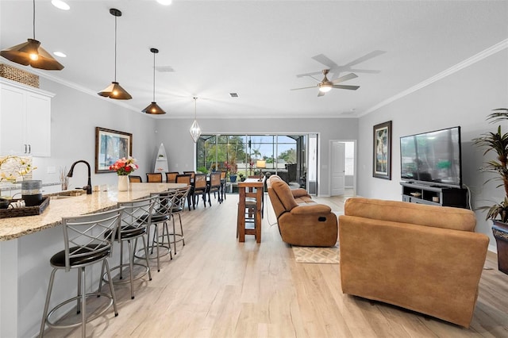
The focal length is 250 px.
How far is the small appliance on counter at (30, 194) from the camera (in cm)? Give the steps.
Opposite edges: (31, 179), (31, 206)
Physical span ≈ 20.5 cm
Apparent span = 206 - 179 = 27 px
Distance = focal length · physical span / apparent span = 250 · 20.5 / 27 = 189.8 cm
